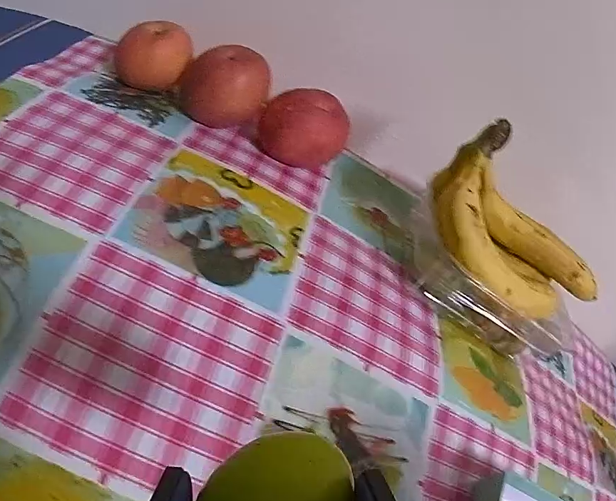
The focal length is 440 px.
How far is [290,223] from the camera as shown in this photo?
0.327 meters

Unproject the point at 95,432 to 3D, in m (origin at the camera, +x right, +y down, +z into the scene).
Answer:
(-0.098, 0.080, 0.171)

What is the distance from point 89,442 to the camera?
0.167 m

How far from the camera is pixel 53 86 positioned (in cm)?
31.0

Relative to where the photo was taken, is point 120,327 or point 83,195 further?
point 83,195

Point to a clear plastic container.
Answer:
(496, 316)

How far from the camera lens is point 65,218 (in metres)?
0.236

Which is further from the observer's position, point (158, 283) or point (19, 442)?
point (158, 283)

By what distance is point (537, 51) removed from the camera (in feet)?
1.151

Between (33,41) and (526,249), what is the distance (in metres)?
0.510

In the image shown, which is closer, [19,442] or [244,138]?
[19,442]

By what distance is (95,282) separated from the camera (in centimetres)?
22.0

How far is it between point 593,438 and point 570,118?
0.341 metres

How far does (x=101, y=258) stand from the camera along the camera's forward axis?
231 mm

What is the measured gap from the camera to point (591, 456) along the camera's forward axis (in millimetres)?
353

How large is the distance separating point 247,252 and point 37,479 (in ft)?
0.611

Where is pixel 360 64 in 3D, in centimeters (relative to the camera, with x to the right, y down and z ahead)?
(5.3, -18.6, 40.5)

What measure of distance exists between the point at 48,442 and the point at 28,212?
14.1cm
